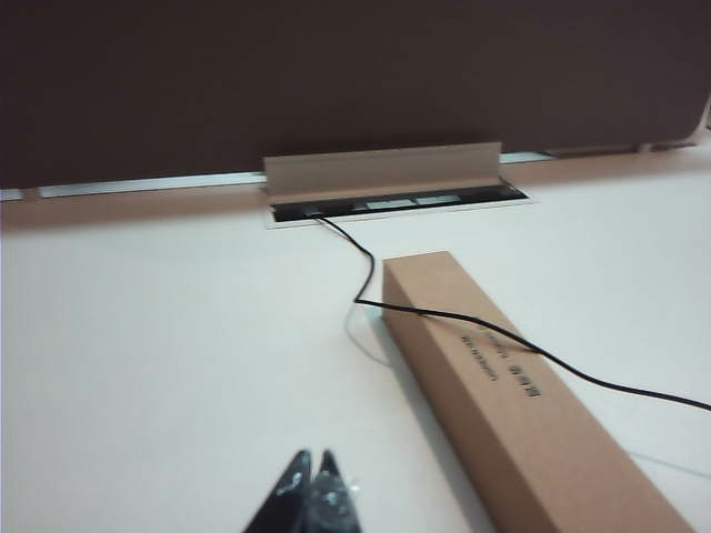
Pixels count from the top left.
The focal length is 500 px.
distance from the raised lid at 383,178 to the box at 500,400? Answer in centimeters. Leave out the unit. 51.5
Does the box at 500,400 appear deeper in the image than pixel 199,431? no
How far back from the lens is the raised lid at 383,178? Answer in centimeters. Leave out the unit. 78.0
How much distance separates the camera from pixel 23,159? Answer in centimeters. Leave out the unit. 67.7
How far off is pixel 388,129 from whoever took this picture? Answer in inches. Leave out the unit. 30.5
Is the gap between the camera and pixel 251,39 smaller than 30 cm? no
